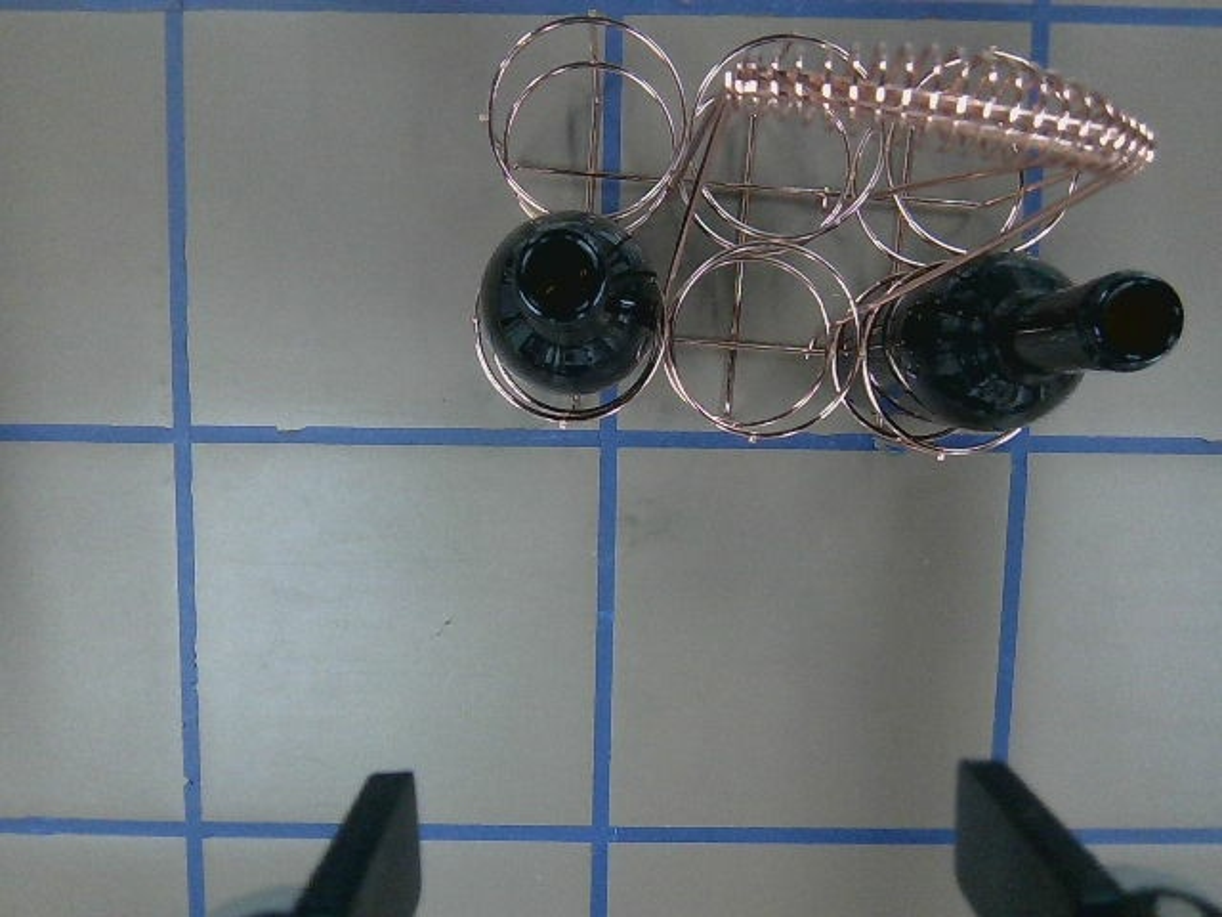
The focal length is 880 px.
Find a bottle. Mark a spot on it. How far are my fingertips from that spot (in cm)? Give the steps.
Where the fingertips would meet: pixel (682, 784), depth ≈ 16.0 cm
Bottle: pixel (569, 300), depth ≈ 25.0 cm
Ahead = object depth − fingertip depth = 25.0 − 16.0 = 9.0 cm
Right of the fingertips ≈ -2.6 cm
Down from the fingertips ≈ -10.3 cm
Total distance = √(ahead² + right² + down²) = √(9.0² + (-2.6)² + (-10.3)²) = 13.9 cm
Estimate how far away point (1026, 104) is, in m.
0.18
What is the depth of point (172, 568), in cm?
51.5
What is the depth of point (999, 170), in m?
0.49
